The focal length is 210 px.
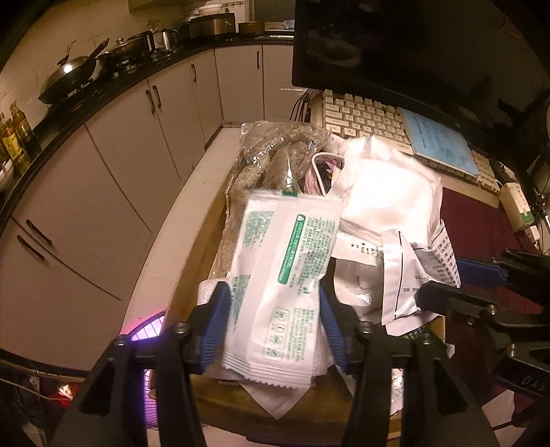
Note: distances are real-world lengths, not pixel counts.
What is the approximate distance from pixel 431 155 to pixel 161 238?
47.02 inches

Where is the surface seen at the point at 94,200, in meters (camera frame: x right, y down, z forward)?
(-0.661, -0.112, 0.565)

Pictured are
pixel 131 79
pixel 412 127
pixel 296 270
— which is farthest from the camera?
pixel 131 79

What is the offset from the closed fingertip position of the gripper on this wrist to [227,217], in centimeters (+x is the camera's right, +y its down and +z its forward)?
(-4.2, -4.7, 5.5)

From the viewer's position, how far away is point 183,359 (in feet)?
0.197

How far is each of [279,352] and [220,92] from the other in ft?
5.767

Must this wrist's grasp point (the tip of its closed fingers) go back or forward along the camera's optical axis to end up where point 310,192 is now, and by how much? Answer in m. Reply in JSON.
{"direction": "forward", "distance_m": 0.058}

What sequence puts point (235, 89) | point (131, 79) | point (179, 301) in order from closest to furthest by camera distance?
point (179, 301) → point (131, 79) → point (235, 89)

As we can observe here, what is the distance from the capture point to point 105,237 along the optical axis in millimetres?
648

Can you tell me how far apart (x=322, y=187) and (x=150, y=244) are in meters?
1.070

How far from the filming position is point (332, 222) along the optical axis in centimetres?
12.6

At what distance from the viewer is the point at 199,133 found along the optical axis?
1.278m

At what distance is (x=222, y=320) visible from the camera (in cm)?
9.7

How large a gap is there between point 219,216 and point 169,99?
3.492 ft

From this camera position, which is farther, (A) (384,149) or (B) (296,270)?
(A) (384,149)

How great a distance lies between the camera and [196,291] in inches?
6.21

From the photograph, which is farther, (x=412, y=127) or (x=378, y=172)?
(x=412, y=127)

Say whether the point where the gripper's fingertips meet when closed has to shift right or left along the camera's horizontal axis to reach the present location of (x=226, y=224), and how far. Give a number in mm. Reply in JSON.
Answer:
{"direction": "left", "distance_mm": 41}

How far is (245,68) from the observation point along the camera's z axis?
1172mm

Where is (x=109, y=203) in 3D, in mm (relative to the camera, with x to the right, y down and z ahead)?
(-656, -110, 650)

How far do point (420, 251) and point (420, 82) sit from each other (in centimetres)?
36.0

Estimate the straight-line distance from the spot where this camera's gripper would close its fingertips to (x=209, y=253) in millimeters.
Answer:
71

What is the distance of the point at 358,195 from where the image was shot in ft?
0.485

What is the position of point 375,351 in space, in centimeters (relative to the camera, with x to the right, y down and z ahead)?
(3.6, 4.3, 6.0)

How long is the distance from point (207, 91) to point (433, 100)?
139.3 centimetres

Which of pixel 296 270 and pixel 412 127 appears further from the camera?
pixel 412 127

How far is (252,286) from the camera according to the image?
0.369ft
